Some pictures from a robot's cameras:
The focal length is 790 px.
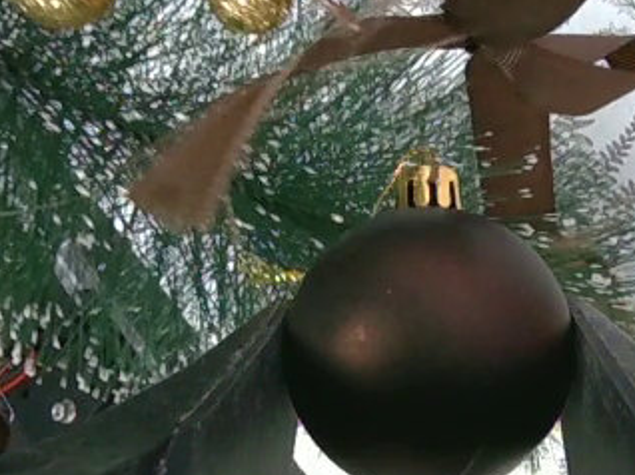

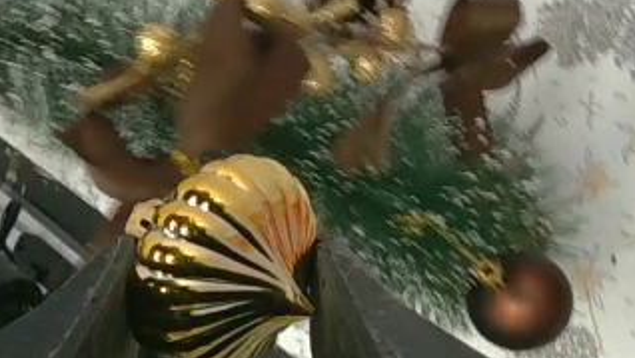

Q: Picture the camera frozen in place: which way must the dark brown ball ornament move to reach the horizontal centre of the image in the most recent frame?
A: left
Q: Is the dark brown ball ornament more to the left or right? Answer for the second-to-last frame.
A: right
